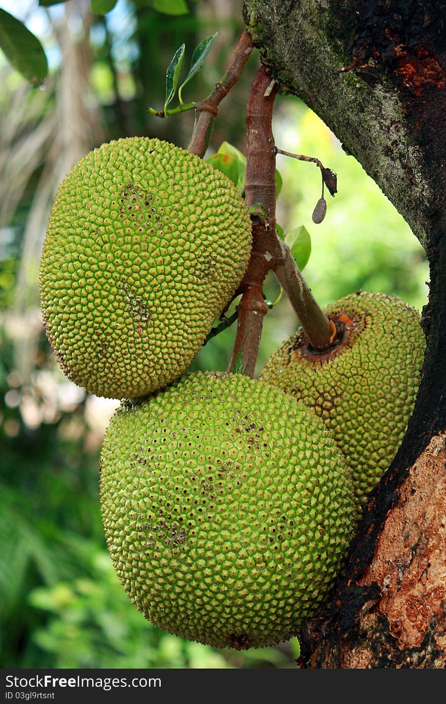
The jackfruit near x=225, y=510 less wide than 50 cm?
Yes
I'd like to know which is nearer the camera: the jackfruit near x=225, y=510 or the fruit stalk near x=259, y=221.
The jackfruit
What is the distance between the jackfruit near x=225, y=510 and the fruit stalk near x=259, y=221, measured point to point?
34.7 cm
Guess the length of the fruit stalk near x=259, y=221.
35.6 cm
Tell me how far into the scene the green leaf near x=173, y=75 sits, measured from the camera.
116.6 cm
